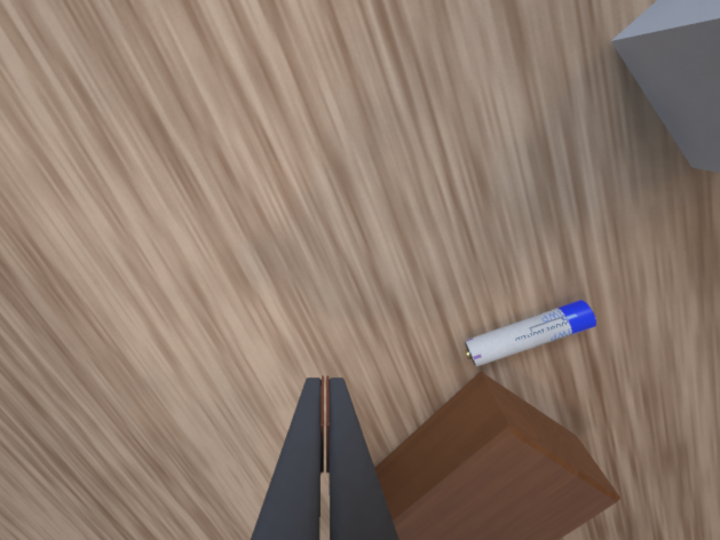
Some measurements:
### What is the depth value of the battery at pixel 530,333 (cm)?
15.0 cm, roughly.

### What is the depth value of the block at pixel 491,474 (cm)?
14.6 cm, roughly.

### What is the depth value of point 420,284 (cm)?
15.1 cm, roughly.

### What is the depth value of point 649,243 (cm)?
14.9 cm, roughly.

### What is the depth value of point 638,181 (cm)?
14.0 cm, roughly.

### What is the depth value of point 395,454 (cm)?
17.8 cm, roughly.

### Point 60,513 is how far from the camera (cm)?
Close to 19.2 cm.

